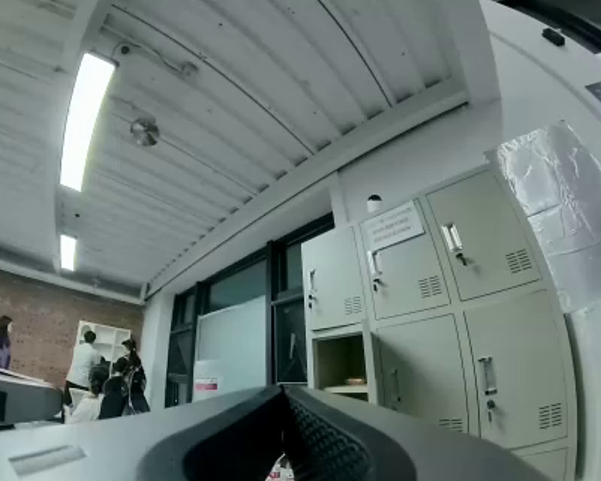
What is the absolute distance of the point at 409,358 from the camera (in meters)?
0.625

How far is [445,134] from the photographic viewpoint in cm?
137.0

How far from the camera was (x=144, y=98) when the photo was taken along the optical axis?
4.391 feet

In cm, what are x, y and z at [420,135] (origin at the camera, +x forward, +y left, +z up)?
(149.9, -84.1, 76.6)

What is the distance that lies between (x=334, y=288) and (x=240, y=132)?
147.0 centimetres

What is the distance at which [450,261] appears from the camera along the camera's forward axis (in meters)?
0.677

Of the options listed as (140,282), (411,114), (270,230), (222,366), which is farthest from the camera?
(140,282)

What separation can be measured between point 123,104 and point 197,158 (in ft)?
2.410

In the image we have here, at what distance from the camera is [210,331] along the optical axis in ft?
9.083

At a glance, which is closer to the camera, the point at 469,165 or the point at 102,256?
the point at 469,165

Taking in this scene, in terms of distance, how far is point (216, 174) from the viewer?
2068 mm

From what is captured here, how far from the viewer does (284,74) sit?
54.72 inches

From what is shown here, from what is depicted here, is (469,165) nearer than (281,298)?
Yes

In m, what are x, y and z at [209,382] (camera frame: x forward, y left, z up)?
(1.571, 0.773, -1.173)

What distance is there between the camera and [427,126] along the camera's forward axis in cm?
148.6

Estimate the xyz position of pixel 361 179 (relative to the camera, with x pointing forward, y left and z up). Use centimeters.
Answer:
(169.2, -45.6, 46.6)

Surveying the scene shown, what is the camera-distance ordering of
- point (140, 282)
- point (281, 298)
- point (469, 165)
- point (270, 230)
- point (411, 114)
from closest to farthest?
point (469, 165) < point (411, 114) < point (281, 298) < point (270, 230) < point (140, 282)

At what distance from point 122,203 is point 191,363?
2311 millimetres

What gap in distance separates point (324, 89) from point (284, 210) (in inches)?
41.48

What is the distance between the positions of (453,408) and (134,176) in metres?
2.727

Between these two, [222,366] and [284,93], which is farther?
[222,366]

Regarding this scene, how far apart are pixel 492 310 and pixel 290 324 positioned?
1.803m

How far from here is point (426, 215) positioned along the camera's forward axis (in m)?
0.795
